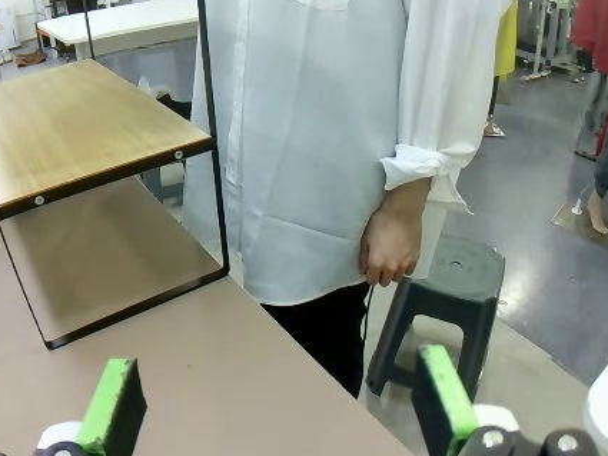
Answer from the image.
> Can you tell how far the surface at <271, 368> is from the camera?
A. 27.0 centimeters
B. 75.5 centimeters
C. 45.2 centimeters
C. 45.2 centimeters
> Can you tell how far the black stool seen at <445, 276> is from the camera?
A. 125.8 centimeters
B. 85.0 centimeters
A. 125.8 centimeters
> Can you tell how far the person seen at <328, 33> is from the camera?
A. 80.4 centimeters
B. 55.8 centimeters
B. 55.8 centimeters
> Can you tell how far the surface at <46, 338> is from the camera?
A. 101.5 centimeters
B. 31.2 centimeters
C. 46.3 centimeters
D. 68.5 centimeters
C. 46.3 centimeters
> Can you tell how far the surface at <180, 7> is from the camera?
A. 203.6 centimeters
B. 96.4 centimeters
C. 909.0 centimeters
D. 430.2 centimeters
A. 203.6 centimeters
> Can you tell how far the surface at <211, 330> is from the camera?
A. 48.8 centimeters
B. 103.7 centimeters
A. 48.8 centimeters
